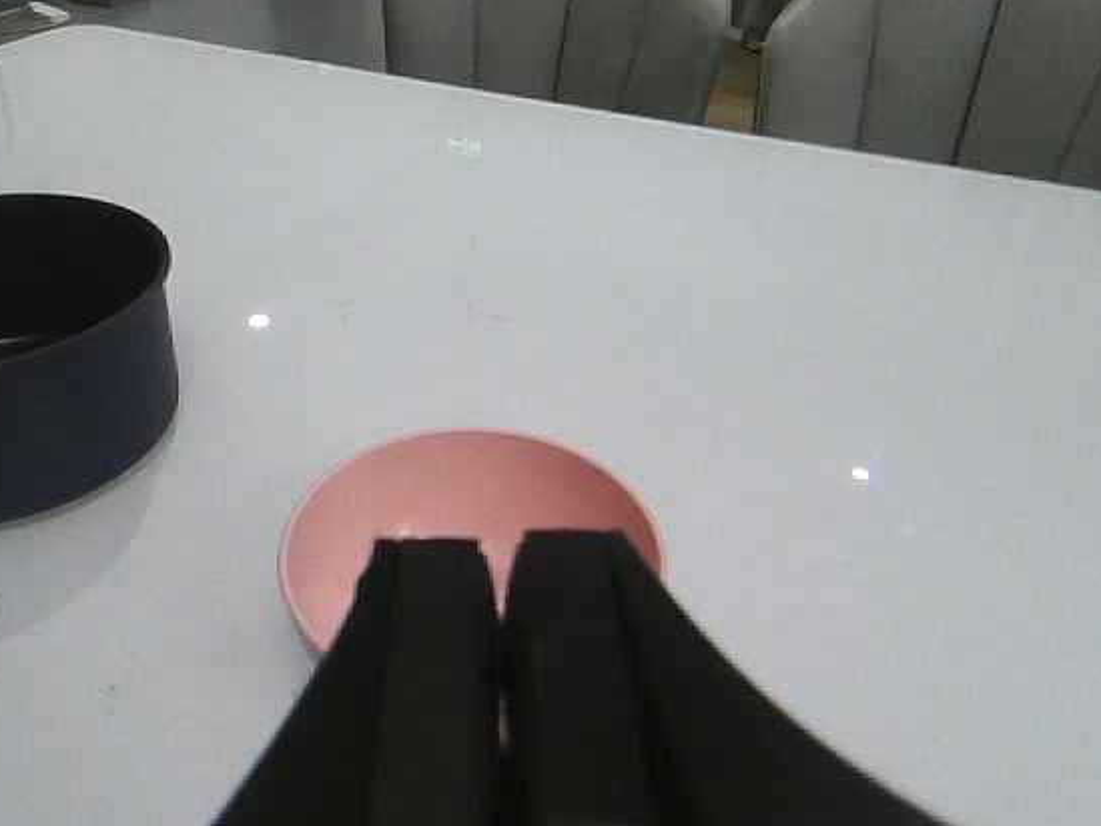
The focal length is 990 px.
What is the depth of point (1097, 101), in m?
1.091
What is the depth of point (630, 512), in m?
0.376
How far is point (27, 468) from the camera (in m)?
0.417
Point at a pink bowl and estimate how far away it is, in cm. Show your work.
Position in the image: (480, 484)
Endpoints: (279, 563), (623, 484)
Apparent size = √((623 - 279)² + (563 - 484)²) = 353 px
Actual size ≈ 13.3 cm
Depth = focal length × actual size / apparent size = 990 × 13.3 / 353 = 37.3 cm
